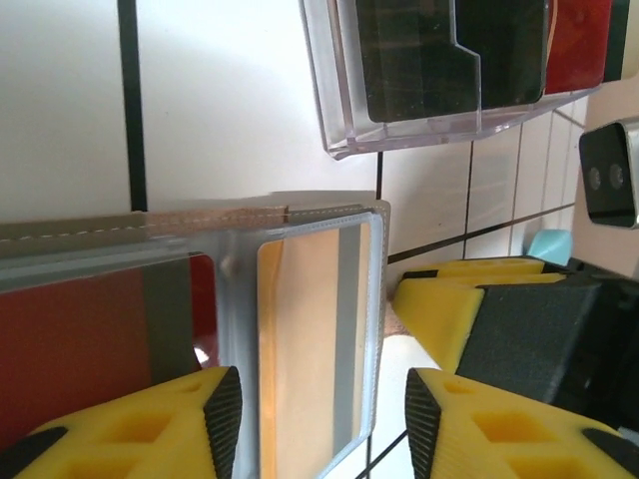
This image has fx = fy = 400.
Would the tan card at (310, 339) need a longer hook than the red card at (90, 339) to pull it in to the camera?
yes
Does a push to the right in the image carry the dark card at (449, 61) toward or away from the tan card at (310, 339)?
away from
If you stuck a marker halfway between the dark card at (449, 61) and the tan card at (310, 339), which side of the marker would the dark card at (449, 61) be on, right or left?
right
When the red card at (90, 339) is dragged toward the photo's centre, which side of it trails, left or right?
left
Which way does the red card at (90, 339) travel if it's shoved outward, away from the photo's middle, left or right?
left
